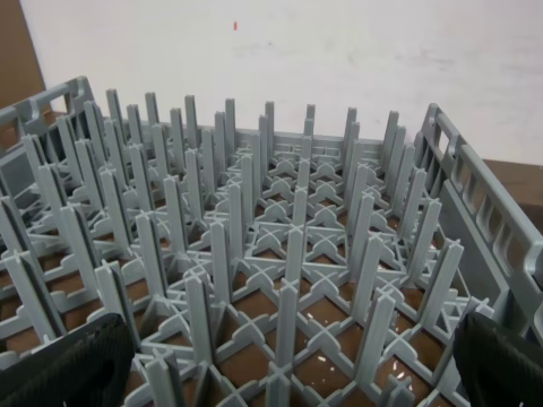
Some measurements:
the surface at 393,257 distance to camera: 33.8 centimeters.
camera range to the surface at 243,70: 57.2 centimeters.
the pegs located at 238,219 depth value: 31.7 centimeters.
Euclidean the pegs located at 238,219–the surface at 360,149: 21.6 centimeters.
